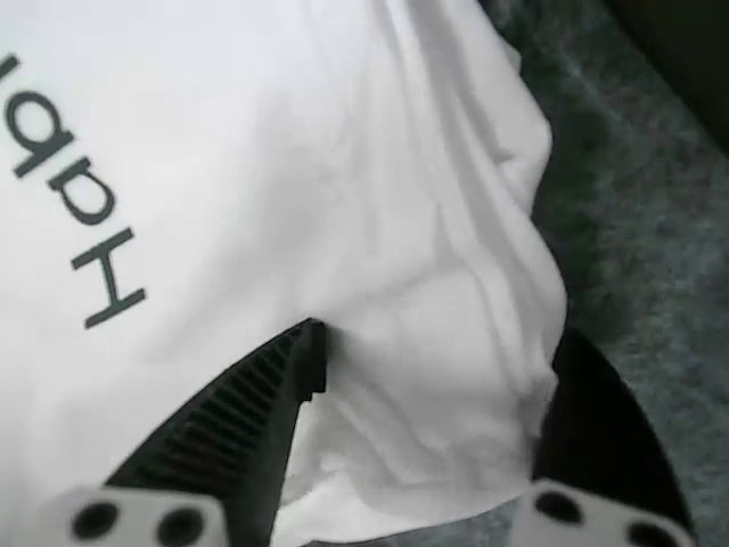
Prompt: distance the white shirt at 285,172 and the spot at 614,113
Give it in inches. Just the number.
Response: 2.7

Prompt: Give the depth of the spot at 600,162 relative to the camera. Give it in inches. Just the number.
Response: 4.1

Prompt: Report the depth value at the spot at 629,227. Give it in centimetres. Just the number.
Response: 10.8

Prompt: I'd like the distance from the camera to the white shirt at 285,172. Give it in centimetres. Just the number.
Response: 11.3

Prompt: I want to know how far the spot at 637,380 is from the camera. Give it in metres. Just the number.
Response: 0.119

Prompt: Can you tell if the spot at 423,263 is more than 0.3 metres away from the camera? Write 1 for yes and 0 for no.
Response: 0

